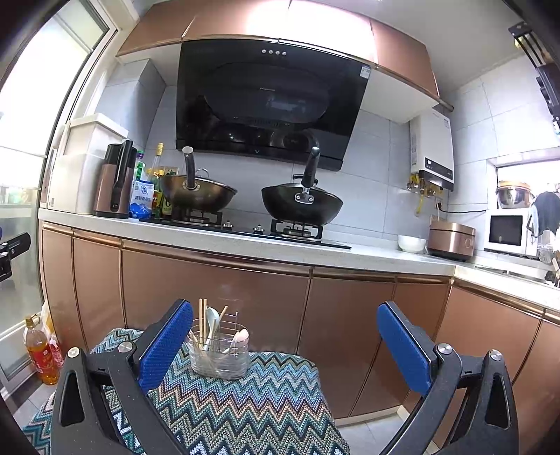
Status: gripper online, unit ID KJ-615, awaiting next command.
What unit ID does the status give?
KJ-615
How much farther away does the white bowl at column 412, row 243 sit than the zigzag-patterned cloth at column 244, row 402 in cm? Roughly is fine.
68
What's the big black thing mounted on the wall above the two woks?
It's a range hood.
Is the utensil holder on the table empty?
No, it has chopsticks and other utensils in it.
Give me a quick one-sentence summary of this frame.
A kitchen with brown cabinets, a gas stove holding two woks and a black range hood, seen behind a table with a zigzag-patterned cloth and a utensil holder, with blue-padded gripper jaws on both sides.
